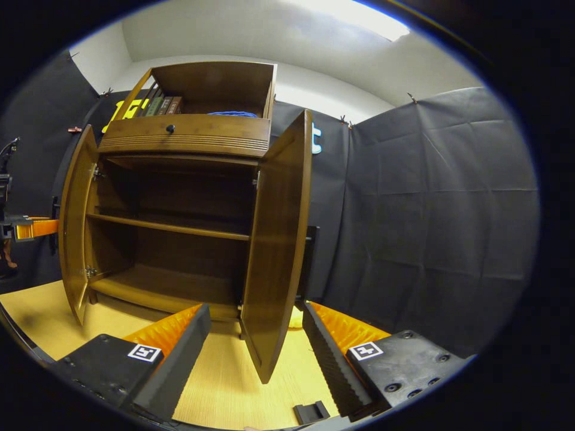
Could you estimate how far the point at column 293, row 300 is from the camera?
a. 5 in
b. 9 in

b

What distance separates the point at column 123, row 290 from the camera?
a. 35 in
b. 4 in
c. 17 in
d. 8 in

c

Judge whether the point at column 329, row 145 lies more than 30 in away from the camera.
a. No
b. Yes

b

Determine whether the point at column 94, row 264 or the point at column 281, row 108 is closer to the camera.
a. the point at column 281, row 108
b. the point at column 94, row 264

b

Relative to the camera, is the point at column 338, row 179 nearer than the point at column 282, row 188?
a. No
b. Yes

a

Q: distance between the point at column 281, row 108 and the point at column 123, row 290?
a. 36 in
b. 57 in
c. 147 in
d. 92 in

b

